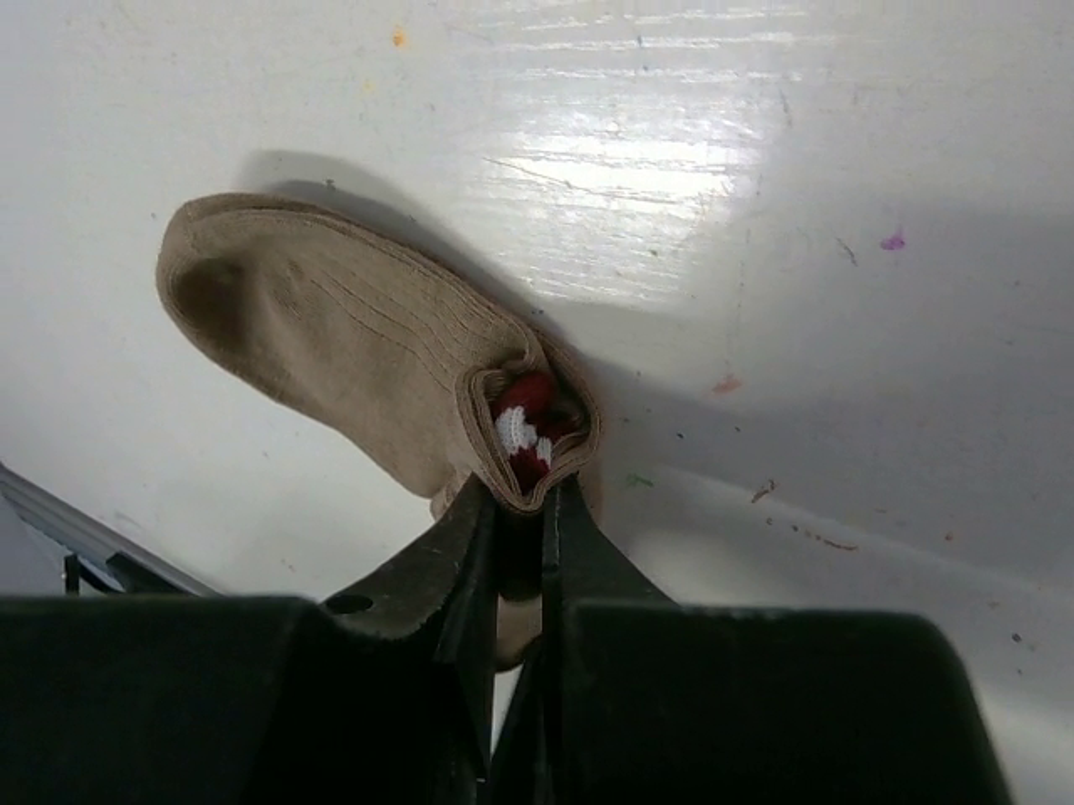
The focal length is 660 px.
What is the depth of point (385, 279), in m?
0.16
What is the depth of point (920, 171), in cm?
9.4
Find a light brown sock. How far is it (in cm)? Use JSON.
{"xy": [359, 334], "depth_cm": 17.4}
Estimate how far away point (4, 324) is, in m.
0.34
